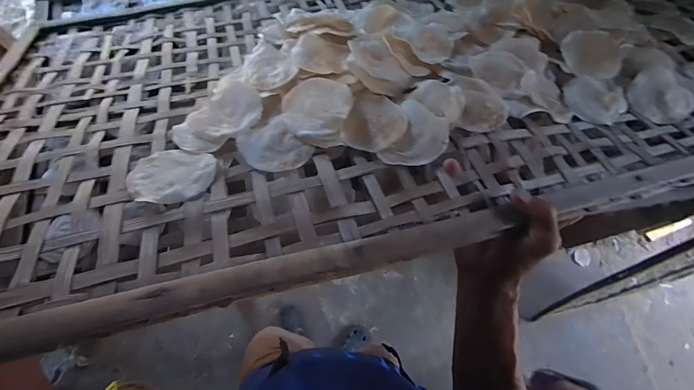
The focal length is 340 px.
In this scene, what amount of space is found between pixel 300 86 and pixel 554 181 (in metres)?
0.286

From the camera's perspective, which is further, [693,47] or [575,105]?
[693,47]

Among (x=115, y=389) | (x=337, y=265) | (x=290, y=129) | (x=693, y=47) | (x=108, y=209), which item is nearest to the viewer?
(x=337, y=265)

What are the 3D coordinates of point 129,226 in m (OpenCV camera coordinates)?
(-0.182, 0.027, 0.284)

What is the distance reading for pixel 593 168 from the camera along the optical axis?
0.369 meters

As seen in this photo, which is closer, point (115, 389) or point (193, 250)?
point (193, 250)

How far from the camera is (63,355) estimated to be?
47.19 inches

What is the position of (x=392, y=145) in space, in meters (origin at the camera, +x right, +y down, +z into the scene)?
(0.046, -0.050, 0.345)

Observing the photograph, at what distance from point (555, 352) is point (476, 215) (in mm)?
1345

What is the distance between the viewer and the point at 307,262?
0.875ft

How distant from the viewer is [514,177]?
345mm

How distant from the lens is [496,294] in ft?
1.108

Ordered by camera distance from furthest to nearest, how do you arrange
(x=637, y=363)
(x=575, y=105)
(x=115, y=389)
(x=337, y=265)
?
1. (x=637, y=363)
2. (x=115, y=389)
3. (x=575, y=105)
4. (x=337, y=265)

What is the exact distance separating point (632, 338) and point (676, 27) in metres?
1.281

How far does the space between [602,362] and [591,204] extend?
4.476 ft

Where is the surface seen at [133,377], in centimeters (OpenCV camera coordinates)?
(-76.7, 65.7, 121.8)

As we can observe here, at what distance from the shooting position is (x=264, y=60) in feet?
1.375

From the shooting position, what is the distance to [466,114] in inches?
14.72

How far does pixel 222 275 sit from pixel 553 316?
4.764ft

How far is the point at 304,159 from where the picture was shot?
0.341m

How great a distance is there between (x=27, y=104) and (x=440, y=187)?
19.49 inches

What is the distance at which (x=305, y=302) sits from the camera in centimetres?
133.7

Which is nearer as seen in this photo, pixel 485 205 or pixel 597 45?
pixel 485 205
